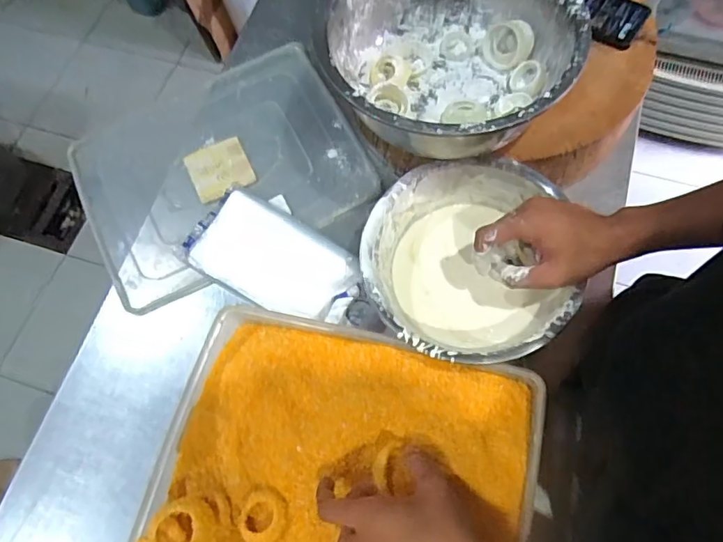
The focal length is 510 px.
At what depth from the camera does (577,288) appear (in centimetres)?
50.8

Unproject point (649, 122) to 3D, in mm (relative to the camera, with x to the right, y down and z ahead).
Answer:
(914, -470, 1544)

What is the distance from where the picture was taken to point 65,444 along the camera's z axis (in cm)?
59.6

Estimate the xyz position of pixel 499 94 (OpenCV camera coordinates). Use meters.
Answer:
(0.168, -0.214, 0.606)

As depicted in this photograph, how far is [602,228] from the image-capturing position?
475 mm

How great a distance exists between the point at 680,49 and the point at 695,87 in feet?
0.383

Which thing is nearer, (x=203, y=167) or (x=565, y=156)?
(x=565, y=156)

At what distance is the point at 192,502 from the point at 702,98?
1668 millimetres

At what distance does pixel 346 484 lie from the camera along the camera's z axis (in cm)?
51.0

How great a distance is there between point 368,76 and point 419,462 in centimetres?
44.6

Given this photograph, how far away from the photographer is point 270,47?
77.9 centimetres

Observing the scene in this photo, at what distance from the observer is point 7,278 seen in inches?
63.75

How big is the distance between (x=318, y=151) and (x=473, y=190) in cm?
22.1

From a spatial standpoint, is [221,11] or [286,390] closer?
[286,390]

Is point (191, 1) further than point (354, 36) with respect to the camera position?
Yes

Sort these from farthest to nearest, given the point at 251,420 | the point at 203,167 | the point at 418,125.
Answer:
the point at 203,167
the point at 251,420
the point at 418,125

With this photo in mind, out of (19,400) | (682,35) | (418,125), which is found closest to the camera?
(418,125)

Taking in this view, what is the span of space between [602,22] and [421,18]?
23.0 centimetres

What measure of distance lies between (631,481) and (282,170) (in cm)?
53.5

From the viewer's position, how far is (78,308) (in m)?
1.599

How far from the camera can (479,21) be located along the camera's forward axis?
62.9 cm

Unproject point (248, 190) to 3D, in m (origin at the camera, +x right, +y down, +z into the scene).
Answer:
(-0.142, -0.103, 0.665)

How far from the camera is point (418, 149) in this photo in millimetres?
551
